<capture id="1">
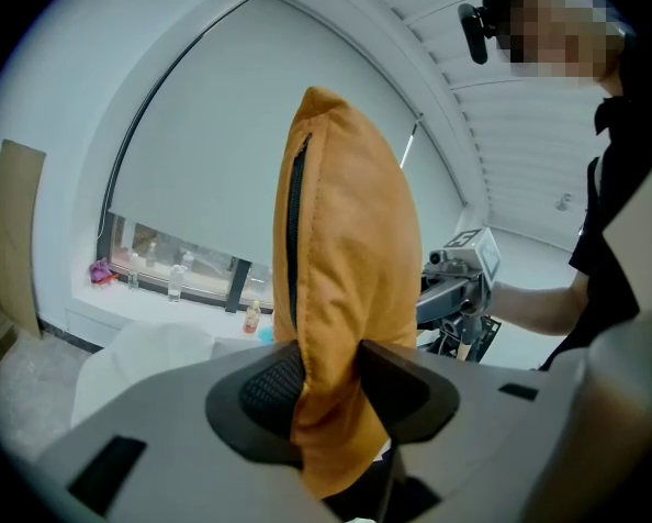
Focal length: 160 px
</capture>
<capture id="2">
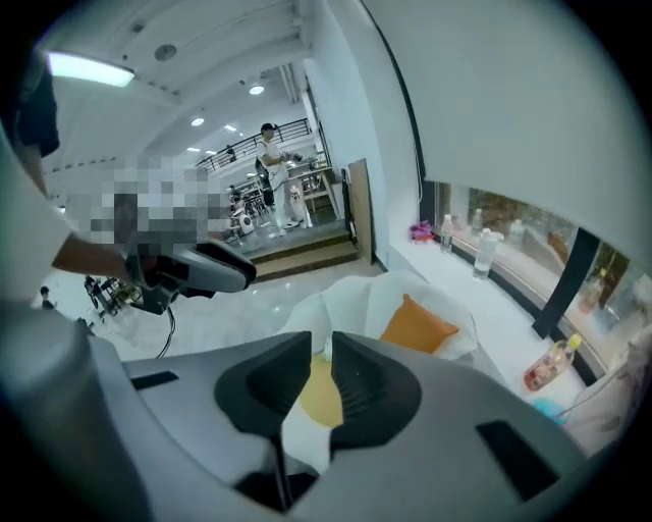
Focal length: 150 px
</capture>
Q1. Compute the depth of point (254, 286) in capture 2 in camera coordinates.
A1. 1891 millimetres

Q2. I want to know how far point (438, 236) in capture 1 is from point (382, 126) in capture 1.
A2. 1506 millimetres

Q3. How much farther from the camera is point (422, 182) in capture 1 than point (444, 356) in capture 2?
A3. 1080 millimetres

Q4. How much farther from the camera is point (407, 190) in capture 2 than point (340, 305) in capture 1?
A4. 823 millimetres

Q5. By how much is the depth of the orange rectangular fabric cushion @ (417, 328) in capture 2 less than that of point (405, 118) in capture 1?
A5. 711 millimetres

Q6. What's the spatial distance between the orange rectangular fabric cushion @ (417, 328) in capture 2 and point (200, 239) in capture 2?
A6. 570 millimetres

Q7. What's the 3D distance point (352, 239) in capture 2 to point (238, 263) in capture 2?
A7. 1943 millimetres

